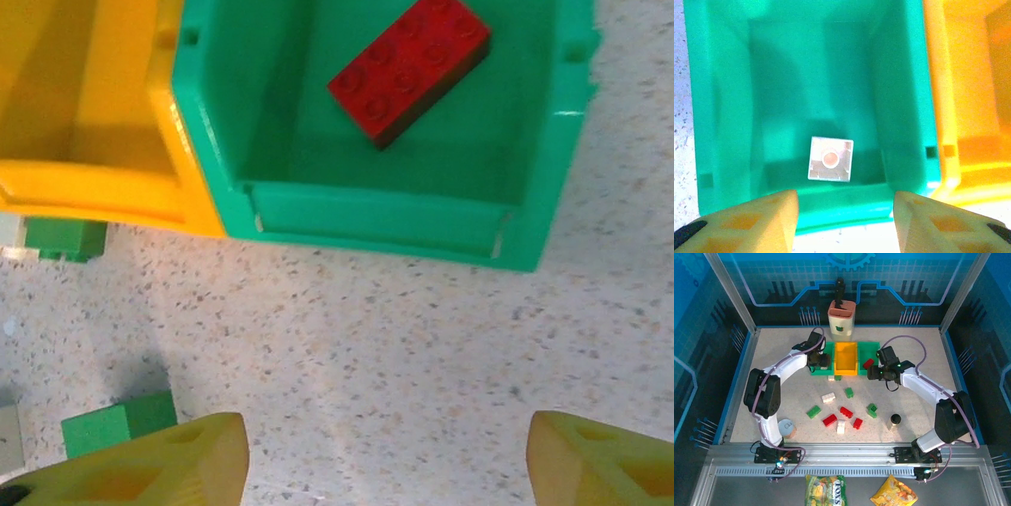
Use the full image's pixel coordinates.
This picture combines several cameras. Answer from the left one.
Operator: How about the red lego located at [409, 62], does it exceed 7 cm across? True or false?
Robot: False.
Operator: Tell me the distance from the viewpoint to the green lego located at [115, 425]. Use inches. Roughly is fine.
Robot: 8
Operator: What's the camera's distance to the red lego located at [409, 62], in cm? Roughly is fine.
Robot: 19
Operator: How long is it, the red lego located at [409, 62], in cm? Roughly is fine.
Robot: 6
